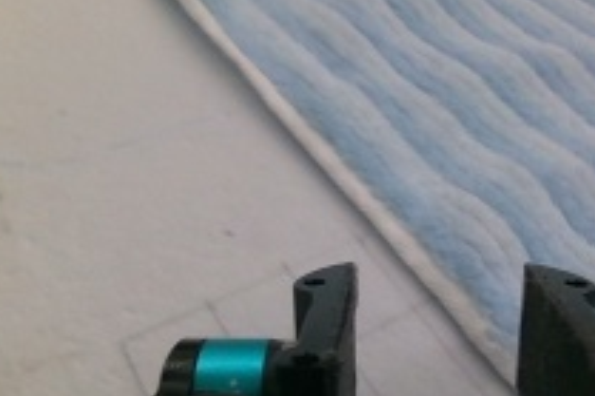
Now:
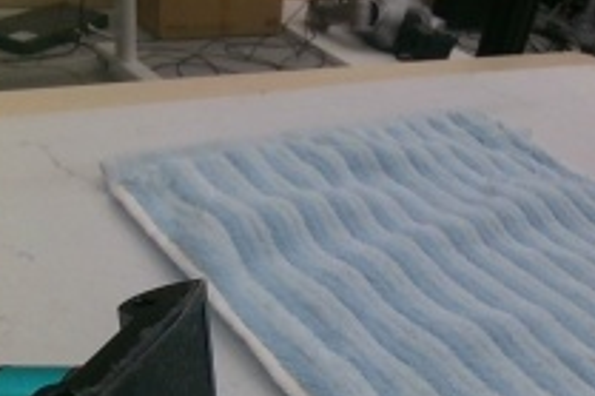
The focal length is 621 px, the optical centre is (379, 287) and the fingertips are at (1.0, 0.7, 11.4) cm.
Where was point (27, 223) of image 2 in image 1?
out of view
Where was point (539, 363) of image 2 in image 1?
[593, 101]
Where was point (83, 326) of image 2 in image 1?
[63, 51]
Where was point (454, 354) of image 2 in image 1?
[487, 86]
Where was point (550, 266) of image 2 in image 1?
out of view
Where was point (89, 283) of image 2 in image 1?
[70, 8]
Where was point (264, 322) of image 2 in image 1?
[262, 48]
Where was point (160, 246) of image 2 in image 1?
out of view
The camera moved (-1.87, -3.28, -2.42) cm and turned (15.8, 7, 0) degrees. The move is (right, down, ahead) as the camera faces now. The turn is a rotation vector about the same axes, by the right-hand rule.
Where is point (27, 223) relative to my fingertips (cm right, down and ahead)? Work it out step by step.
Same point in image 1: out of view, so can't triangulate
Depth ≈ 24.2 cm
Right of the camera ≈ -13.9 cm
Down from the camera ≈ -2.5 cm
Offset = (right, down, depth) − fingertips = (-13.9, -2.5, 24.2) − (1.0, 0.7, 11.4) = (-14.9, -3.2, 12.8) cm
Is that point where the fingertips would close? no
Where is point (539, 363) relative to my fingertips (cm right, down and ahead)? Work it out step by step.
Same point in image 1: (593, 101)
Lens distortion: small
Corrected for the turn = (593, 101) rotated by (-15.8, -7, 0) degrees = (504, 281)
Disparity in y = 281 − 363 = -82 px
Pixels from centre = 281 − 287 = -6 px
Depth = (focal length × move down − pixels from centre × move ahead) / disparity = (621 × (-3.28) − (-6) × (-2.42)) / (-82) = (-2036.88 − 14.52) / (-82) = -2051.4 / (-82) = 25.0 cm
Right of the camera = (x − centre x) × depth / focal length = (539 − 379) × 25.0 / 621 = 6.4 cm
Down from the camera = (y − centre y) × depth / focal length = (363 − 287) × 25.0 / 621 = 3.1 cm
Offset = (right, down, depth) − fingertips = (6.4, 3.1, 25.0) − (1.0, 0.7, 11.4) = (5.4, 2.4, 13.6) cm
Is that point where the fingertips would close? no
